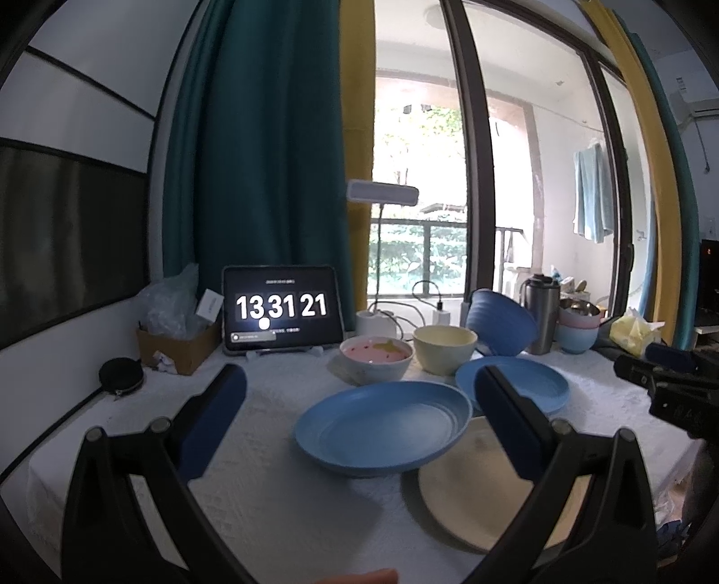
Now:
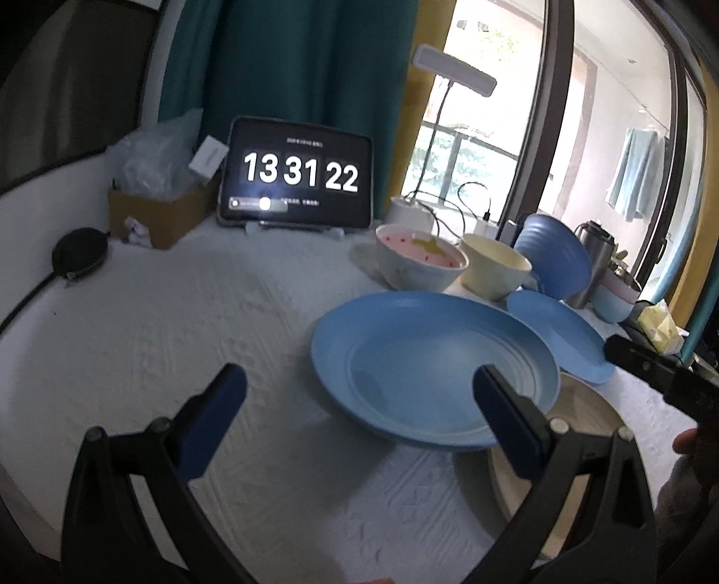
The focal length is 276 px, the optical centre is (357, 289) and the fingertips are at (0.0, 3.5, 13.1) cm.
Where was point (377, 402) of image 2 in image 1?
[343, 457]
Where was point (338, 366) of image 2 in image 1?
[314, 440]
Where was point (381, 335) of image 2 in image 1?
[346, 418]
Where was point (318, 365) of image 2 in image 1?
[300, 441]
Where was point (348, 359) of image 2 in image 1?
[321, 434]
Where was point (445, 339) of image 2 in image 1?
[394, 414]
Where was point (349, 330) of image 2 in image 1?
[321, 418]
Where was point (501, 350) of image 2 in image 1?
[439, 412]
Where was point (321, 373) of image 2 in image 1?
[299, 443]
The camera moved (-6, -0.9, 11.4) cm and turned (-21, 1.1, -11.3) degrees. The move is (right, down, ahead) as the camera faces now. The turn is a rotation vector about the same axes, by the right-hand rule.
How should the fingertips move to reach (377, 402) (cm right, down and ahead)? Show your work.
Match in image 1: (343, 457)
Lens distortion: too large to triangulate
Depth: about 17.8 cm
Right of the camera: about 1.4 cm
Down from the camera: about 7.7 cm
Offset = (right, down, depth) - fingertips = (1.4, 7.7, 17.8) - (0.0, 3.5, 13.1) = (1.4, 4.2, 4.7) cm
Between the fingers? no
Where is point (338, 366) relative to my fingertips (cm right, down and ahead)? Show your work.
Match in image 1: (314, 440)
Lens distortion: too large to triangulate
Depth: about 18.9 cm
Right of the camera: about -1.4 cm
Down from the camera: about 5.4 cm
Offset = (right, down, depth) - fingertips = (-1.4, 5.4, 18.9) - (0.0, 3.5, 13.1) = (-1.4, 1.9, 5.8) cm
Between the fingers? no
